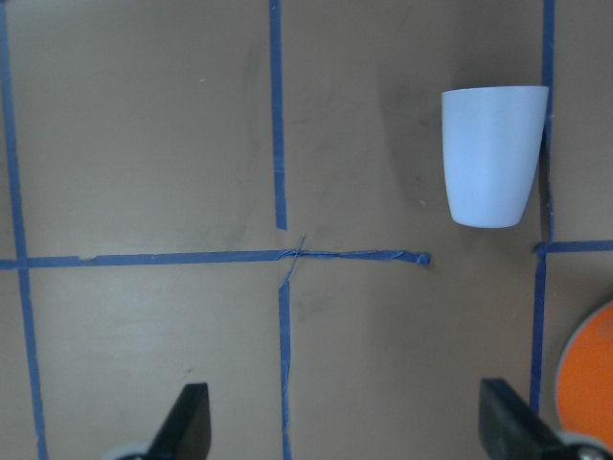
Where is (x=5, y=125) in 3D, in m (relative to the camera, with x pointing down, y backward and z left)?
(-0.096, -0.398, 0.272)

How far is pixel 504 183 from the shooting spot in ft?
1.131

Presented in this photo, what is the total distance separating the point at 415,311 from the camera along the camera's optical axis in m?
0.417

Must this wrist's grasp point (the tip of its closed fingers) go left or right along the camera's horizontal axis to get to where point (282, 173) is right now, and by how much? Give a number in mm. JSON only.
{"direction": "left", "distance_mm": 35}

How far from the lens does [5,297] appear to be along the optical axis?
42.0 centimetres

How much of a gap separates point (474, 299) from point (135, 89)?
36.1 centimetres

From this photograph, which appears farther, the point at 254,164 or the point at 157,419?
the point at 157,419

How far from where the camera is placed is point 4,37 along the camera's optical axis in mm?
388

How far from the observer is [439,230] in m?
0.407

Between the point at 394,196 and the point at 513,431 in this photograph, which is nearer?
the point at 513,431

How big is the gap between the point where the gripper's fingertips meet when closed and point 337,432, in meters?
0.307

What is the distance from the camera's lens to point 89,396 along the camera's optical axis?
0.433 meters

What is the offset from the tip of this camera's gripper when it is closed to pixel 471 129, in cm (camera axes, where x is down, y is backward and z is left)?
(-13.6, -18.0, -11.3)

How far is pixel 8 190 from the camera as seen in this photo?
15.99 inches

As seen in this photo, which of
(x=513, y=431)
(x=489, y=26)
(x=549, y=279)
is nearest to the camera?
(x=513, y=431)

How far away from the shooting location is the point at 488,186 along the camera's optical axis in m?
0.347

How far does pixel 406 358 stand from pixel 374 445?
0.094 metres

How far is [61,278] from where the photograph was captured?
16.41 inches

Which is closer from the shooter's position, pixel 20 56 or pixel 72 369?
pixel 20 56

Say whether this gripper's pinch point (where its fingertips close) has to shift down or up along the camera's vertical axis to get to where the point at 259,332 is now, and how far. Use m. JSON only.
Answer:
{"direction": "down", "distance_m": 0.037}

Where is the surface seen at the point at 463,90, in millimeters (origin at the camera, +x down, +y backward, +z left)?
(-106, -335, -117)

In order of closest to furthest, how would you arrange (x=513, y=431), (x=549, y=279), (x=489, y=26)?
1. (x=513, y=431)
2. (x=489, y=26)
3. (x=549, y=279)

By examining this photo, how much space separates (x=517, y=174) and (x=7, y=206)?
445 mm

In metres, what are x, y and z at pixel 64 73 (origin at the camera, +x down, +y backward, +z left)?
(-0.140, -0.391, 0.214)

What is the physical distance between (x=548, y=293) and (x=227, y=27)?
376 millimetres

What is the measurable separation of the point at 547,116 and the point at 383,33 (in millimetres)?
162

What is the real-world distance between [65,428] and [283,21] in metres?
0.439
